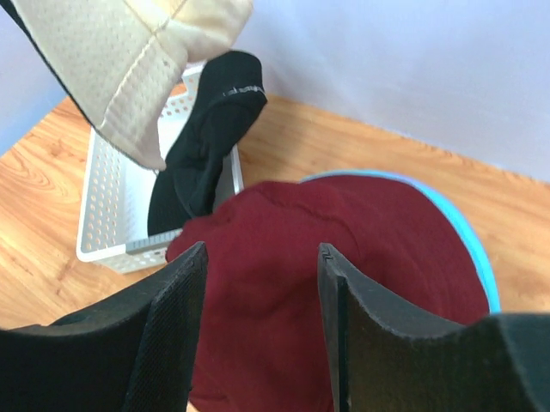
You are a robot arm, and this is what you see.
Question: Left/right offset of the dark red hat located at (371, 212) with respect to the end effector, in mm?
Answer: Around 57 mm to the right.

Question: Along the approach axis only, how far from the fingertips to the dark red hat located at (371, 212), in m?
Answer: Roughly 0.047 m ahead of the tips.

